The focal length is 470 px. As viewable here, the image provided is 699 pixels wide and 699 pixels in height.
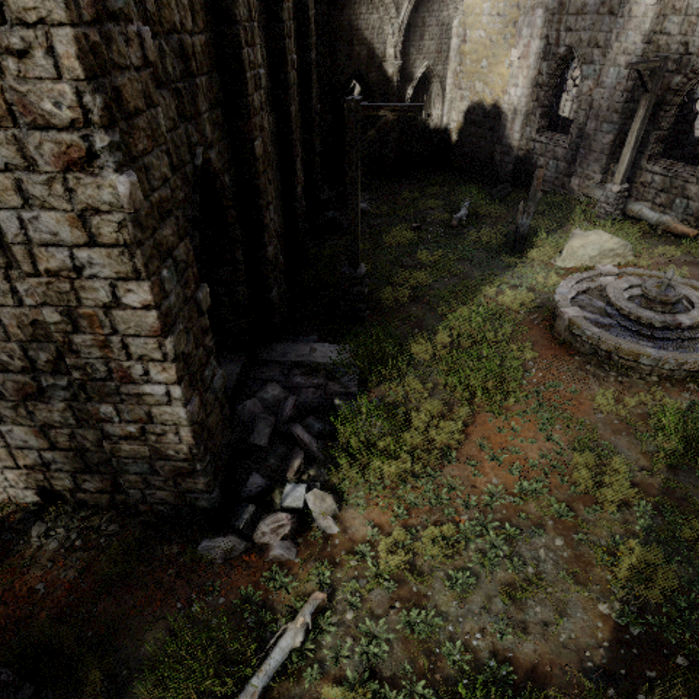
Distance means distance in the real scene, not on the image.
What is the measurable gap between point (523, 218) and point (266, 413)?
10.7 m

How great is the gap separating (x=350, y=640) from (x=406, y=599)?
35.1 inches

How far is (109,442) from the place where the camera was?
6.02 meters

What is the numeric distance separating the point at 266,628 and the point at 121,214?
16.4ft

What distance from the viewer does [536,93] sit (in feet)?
68.4

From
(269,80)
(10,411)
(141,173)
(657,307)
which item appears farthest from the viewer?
(269,80)

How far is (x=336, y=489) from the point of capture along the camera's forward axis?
7.31 m

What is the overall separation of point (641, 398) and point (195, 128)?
8902 millimetres

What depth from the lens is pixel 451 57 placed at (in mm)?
24346

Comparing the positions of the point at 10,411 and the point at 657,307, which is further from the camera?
the point at 657,307

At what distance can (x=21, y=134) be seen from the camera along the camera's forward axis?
3.99m

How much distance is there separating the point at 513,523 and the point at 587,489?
52.5 inches

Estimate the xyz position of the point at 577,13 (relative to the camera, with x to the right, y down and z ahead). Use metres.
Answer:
(8.35, -12.16, 18.56)

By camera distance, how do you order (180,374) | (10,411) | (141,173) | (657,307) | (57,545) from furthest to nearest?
(657,307), (57,545), (10,411), (180,374), (141,173)

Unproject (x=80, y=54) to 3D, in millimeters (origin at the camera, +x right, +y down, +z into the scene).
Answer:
(-2029, -2194, 3685)

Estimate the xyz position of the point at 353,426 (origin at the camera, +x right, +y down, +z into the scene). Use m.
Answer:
(0.07, 1.40, 8.09)

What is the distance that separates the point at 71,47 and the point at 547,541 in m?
7.53

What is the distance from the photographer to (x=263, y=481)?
710cm

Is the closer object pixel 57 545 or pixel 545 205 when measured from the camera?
pixel 57 545

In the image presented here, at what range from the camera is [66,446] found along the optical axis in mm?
6547

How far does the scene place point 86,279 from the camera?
15.4 feet

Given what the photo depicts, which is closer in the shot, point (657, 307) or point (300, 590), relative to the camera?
point (300, 590)

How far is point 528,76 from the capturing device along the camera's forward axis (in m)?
20.7
